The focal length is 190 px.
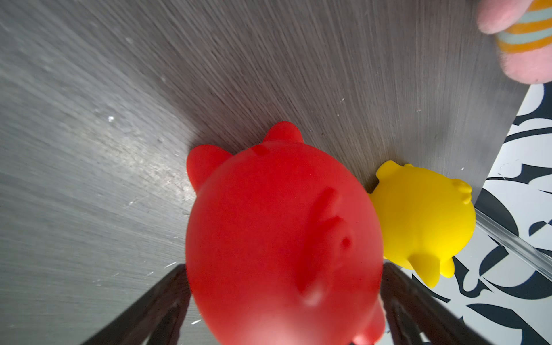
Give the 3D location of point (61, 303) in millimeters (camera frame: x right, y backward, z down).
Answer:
(-173, -152, 101)

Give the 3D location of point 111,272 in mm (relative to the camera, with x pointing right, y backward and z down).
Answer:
(-137, -156, 81)

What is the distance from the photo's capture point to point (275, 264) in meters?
0.070

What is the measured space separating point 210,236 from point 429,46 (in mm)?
218

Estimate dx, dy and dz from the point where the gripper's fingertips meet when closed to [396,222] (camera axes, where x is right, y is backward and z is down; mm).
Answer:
(124, -113, 7)

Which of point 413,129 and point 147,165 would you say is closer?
point 147,165

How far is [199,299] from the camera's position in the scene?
2.98 inches

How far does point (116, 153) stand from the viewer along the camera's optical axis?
0.366 feet

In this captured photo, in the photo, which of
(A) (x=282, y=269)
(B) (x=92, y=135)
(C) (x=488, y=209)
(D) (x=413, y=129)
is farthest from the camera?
(C) (x=488, y=209)

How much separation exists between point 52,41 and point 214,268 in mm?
109

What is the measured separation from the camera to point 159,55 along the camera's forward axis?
9.6cm

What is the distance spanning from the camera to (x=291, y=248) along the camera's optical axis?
7.2cm

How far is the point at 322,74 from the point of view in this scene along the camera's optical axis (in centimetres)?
13.8

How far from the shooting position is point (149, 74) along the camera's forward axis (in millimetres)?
99

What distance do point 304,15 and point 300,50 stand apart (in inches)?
0.68

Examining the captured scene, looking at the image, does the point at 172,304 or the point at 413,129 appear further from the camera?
the point at 413,129

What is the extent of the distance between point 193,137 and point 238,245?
0.081 m

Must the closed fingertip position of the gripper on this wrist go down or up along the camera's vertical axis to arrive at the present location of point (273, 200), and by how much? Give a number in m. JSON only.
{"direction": "up", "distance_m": 0.038}

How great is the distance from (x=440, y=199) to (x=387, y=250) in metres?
0.077

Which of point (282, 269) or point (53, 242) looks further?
point (53, 242)

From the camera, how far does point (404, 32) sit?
0.485 feet

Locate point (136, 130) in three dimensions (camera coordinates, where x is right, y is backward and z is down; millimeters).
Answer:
(-82, -109, -19)

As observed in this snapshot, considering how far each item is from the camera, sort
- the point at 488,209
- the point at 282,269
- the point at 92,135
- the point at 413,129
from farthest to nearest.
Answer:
the point at 488,209, the point at 413,129, the point at 92,135, the point at 282,269

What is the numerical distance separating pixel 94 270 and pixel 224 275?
0.150 meters

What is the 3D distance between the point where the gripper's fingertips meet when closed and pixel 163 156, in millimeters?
98

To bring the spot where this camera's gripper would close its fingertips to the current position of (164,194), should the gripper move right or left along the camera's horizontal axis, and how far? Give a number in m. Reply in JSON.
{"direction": "left", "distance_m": 0.084}

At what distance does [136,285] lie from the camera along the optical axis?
17.6 cm
